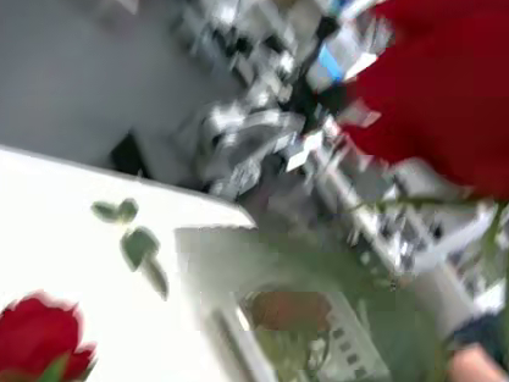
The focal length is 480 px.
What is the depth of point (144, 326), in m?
0.56
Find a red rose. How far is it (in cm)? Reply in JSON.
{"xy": [23, 341], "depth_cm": 35.1}
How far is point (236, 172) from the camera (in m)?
2.03
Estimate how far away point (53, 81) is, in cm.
243.8
